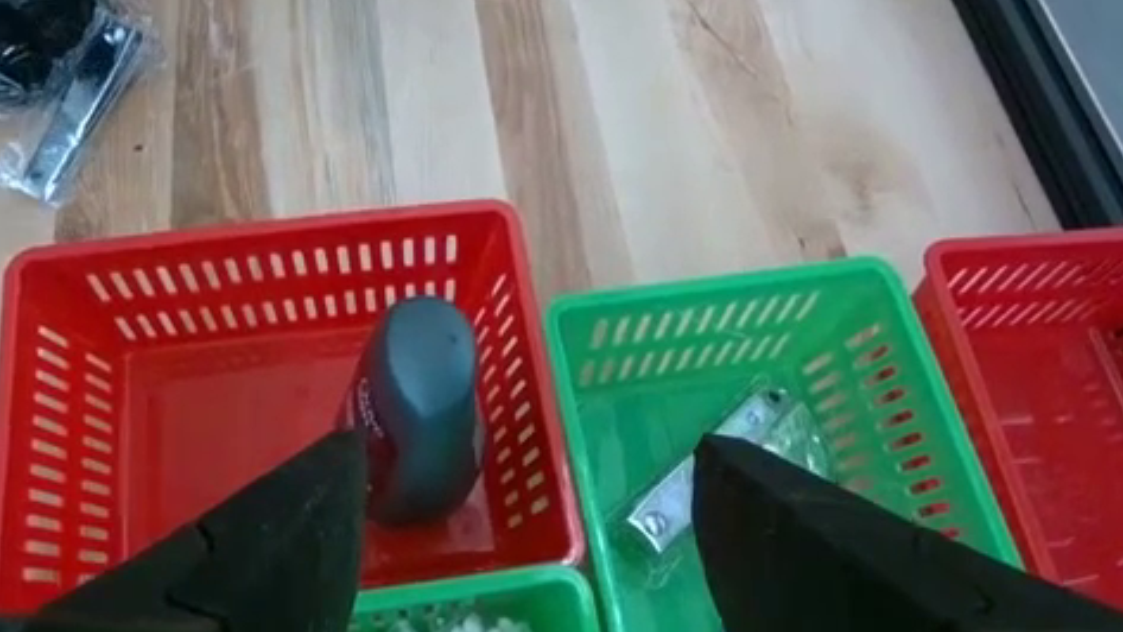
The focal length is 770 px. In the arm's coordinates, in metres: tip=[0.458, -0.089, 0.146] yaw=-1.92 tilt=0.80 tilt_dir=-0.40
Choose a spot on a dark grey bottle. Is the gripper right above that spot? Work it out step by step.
Dark grey bottle: pixel (419, 400)
Spot straight below the gripper: (479, 559)
Error right in the picture ≈ -0.016 m
Error up in the picture ≈ 0.024 m
Picture right, in the arm's axes = (cos(yaw), sin(yaw)) = (cos(-1.92), sin(-1.92)) = (-0.342, -0.940)
Picture up, in the arm's axes = (-sin(yaw), cos(yaw)) = (0.940, -0.342)
Move = error right × picture right + error up × picture up = -0.016 × (-0.342, -0.940) + 0.024 × (0.940, -0.342) = (0.028, 0.007) m
New position = tip + move = (0.458, -0.089) + (0.028, 0.007) = (0.486, -0.082) m
Length of the move = √(0.028² + 0.007²) = 0.029 m
Lined up (within 0.02 m)? 0.029 ≥ 0.02, so no
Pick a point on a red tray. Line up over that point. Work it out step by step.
Red tray: pixel (74, 381)
Spot straight below the gripper: (479, 559)
Error right in the picture ≈ -0.125 m
Error up in the picture ≈ 0.057 m
Picture right, in the arm's axes = (cos(yaw), sin(yaw)) = (cos(-1.92), sin(-1.92)) = (-0.342, -0.940)
Picture up, in the arm's axes = (-sin(yaw), cos(yaw)) = (0.940, -0.342)
Move = error right × picture right + error up × picture up = -0.125 × (-0.342, -0.940) + 0.057 × (0.940, -0.342) = (0.096, 0.098) m
New position = tip + move = (0.458, -0.089) + (0.096, 0.098) = (0.554, 0.009) m
Length of the move = √(0.096² + 0.098²) = 0.137 m
Already lined up (within 0.02 m)? 0.137 ≥ 0.02, so no
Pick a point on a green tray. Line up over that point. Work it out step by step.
Green tray: pixel (813, 348)
Spot straight below the gripper: (479, 559)
Error right in the picture ≈ 0.119 m
Error up in the picture ≈ 0.076 m
Picture right, in the arm's axes = (cos(yaw), sin(yaw)) = (cos(-1.92), sin(-1.92)) = (-0.342, -0.940)
Picture up, in the arm's axes = (-sin(yaw), cos(yaw)) = (0.940, -0.342)
Move = error right × picture right + error up × picture up = 0.119 × (-0.342, -0.940) + 0.076 × (0.940, -0.342) = (0.031, -0.138) m
New position = tip + move = (0.458, -0.089) + (0.031, -0.138) = (0.489, -0.227) m
Length of the move = √(0.031² + (-0.138)²) = 0.141 m
Already lined up (within 0.02 m)? 0.141 ≥ 0.02, so no
